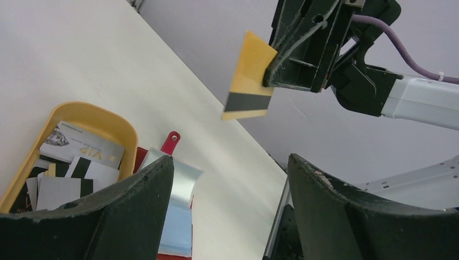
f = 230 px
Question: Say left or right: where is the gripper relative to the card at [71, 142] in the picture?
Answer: right

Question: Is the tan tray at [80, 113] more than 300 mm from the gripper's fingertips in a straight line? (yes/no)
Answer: No

